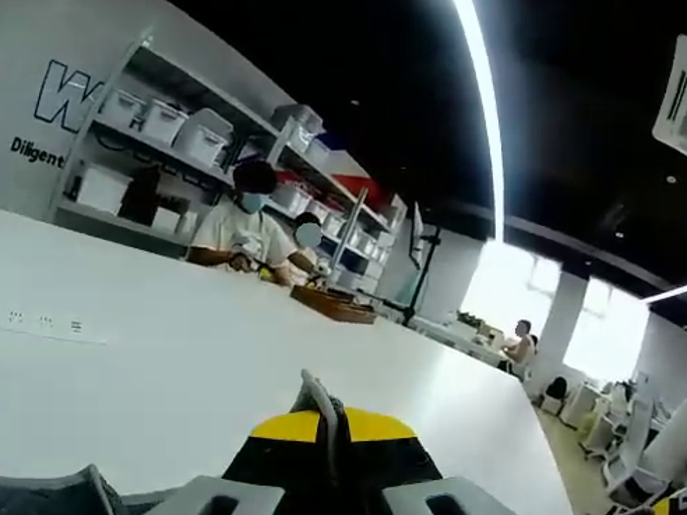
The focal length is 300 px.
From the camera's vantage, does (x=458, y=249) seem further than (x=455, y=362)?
Yes

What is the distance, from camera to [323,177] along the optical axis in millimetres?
3128

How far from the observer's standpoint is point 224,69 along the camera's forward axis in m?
2.233

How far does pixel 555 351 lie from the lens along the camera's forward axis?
162.43 inches

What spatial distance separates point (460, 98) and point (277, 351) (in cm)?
280.1

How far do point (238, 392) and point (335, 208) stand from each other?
3563mm

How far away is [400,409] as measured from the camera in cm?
43.3

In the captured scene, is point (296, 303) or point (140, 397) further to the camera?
point (296, 303)

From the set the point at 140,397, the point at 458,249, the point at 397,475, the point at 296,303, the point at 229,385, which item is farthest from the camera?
the point at 458,249

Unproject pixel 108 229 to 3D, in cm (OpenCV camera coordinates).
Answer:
(-184.2, -26.3, 178.1)

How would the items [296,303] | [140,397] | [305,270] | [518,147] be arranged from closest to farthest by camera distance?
[140,397] → [296,303] → [305,270] → [518,147]

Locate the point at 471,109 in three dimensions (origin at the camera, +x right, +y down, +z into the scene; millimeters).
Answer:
(1256, -1463, 2444)

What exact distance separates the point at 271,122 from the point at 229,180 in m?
0.988

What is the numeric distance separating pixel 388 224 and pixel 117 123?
381.7 cm

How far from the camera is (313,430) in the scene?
0.083m

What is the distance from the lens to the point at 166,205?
2.230 m

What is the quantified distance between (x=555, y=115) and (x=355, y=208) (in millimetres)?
2526

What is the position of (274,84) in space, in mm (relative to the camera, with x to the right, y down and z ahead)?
(-716, -1895, 2754)

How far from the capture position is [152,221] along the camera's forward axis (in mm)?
1910

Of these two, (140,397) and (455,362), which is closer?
(140,397)

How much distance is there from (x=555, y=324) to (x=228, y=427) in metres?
5.735

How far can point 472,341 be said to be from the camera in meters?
2.830

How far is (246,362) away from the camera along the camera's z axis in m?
0.392
